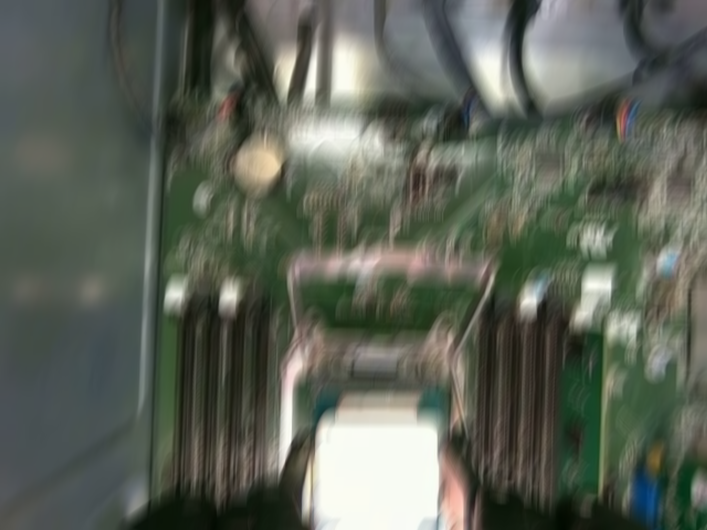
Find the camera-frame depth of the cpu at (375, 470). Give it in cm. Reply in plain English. From the viewpoint of this photo, the cpu at (375, 470) is 14.9cm away.
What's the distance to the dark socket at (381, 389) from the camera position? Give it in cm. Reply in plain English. The dark socket at (381, 389) appears at a camera distance of 16.1cm.
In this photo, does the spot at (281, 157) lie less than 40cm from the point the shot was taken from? Yes.
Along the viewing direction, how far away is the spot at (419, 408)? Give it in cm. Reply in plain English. The estimated depth of the spot at (419, 408) from the camera is 15.6cm.
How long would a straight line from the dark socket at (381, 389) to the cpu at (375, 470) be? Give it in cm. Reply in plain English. The vector from the dark socket at (381, 389) to the cpu at (375, 470) has a length of 2.7cm.
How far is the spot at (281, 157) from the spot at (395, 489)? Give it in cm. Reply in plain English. A string stretched from the spot at (281, 157) to the spot at (395, 489) would measure 13.2cm.
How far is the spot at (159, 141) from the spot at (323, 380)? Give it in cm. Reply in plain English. A string stretched from the spot at (159, 141) to the spot at (323, 380) would measure 11.7cm.
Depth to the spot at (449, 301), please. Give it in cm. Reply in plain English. Measured from the camera, the spot at (449, 301) is 18.5cm away.
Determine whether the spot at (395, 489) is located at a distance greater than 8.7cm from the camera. Yes.
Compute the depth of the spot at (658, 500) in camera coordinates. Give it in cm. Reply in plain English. The spot at (658, 500) appears at a camera distance of 17.4cm.
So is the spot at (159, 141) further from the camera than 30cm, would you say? No.
